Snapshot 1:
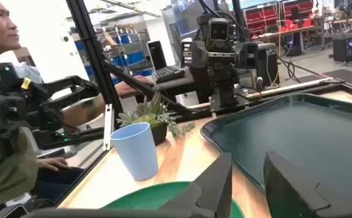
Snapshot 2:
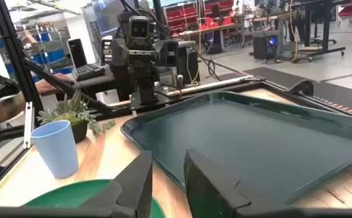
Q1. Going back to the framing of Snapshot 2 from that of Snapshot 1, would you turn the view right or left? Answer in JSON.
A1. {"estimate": "right"}

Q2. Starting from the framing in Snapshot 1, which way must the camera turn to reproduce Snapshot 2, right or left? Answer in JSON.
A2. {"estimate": "right"}

